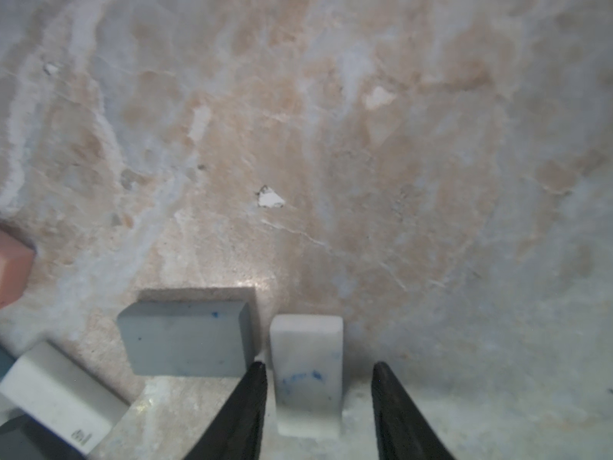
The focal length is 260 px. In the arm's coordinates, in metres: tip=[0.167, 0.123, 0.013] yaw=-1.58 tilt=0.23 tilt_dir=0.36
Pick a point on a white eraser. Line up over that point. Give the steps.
White eraser: pixel (305, 337)
Spot straight below the gripper: (322, 377)
Offset right in the image ≈ -0.005 m
Offset up in the image ≈ 0.017 m
Image right, in the arm's axes = (cos(yaw), sin(yaw)) = (cos(-1.58), sin(-1.58)) = (-0.009, -1.000)
Image up, in the arm's axes = (-sin(yaw), cos(yaw)) = (1.000, -0.009)
Move = offset right × image right + offset up × image up = -0.005 × (-0.009, -1.000) + 0.017 × (1.000, -0.009) = (0.017, 0.005) m
Target = tip + move = (0.167, 0.123) + (0.017, 0.005) = (0.184, 0.128) m
Distance to move = √(0.017² + 0.005²) = 0.018 m
Already lined up (within 0.02 m)? 0.018 < 0.02, so yes
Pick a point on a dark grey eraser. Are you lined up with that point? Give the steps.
Dark grey eraser: pixel (186, 339)
Spot straight below the gripper: (322, 377)
Offset right in the image ≈ -0.047 m
Offset up in the image ≈ 0.016 m
Image right, in the arm's axes = (cos(yaw), sin(yaw)) = (cos(-1.58), sin(-1.58)) = (-0.009, -1.000)
Image up, in the arm's axes = (-sin(yaw), cos(yaw)) = (1.000, -0.009)
Move = offset right × image right + offset up × image up = -0.047 × (-0.009, -1.000) + 0.016 × (1.000, -0.009) = (0.016, 0.047) m
Target = tip + move = (0.167, 0.123) + (0.016, 0.047) = (0.183, 0.170) m
Distance to move = √(0.016² + 0.047²) = 0.050 m
Lined up (within 0.02 m)? 0.050 ≥ 0.02, so no
